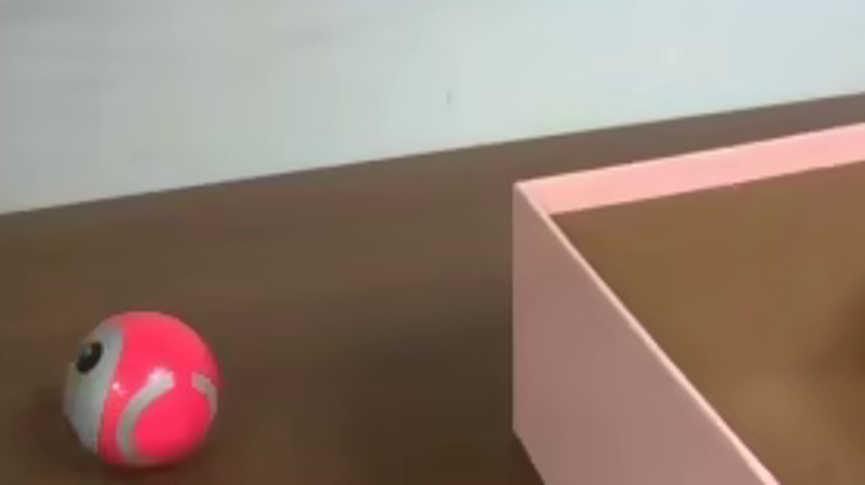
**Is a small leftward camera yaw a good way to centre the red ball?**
Yes

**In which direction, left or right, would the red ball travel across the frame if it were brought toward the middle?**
Right

